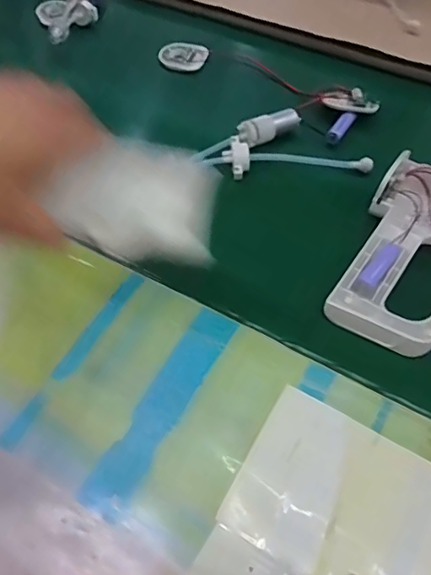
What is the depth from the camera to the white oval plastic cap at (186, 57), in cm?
62.6
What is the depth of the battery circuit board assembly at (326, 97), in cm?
56.0
